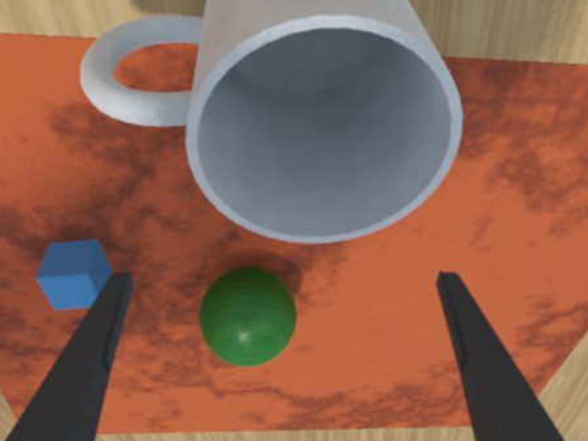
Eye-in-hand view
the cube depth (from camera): 28.0 centimeters
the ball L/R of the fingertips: Left
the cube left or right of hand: Left
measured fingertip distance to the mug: 14.0 centimeters
